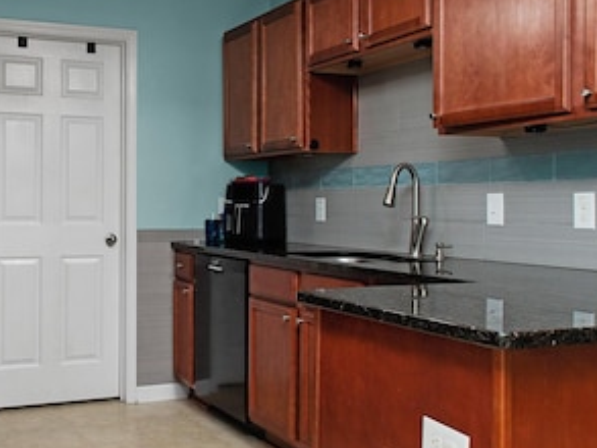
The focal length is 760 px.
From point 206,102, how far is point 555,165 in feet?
7.22

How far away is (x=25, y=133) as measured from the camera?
3988 mm

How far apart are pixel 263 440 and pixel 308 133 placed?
59.9 inches

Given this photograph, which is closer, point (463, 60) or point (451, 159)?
point (463, 60)

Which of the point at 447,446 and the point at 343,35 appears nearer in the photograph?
the point at 447,446

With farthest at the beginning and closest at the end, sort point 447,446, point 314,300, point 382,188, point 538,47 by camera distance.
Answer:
point 382,188 → point 538,47 → point 314,300 → point 447,446

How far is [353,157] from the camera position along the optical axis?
157 inches

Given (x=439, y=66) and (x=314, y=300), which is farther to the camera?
(x=439, y=66)

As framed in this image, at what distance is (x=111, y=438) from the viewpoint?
11.8 ft

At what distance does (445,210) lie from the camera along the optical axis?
3424 mm

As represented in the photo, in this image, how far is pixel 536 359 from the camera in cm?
147

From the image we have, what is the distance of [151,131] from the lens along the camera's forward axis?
4.32 m

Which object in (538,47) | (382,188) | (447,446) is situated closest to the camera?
(447,446)

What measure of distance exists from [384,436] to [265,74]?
2.70 metres

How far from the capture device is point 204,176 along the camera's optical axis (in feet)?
14.8

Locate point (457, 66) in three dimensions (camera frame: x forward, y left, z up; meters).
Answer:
(2.82, -0.55, 0.56)

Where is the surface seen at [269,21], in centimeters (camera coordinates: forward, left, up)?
(401, 16, 107)

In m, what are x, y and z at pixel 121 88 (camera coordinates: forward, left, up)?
(4.29, 1.03, 0.79)

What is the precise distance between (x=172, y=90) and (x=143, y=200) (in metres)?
0.67

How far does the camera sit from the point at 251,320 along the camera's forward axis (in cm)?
358

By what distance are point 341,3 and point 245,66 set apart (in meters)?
0.94

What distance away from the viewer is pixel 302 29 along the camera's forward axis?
3744 mm

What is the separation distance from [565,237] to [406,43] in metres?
0.95
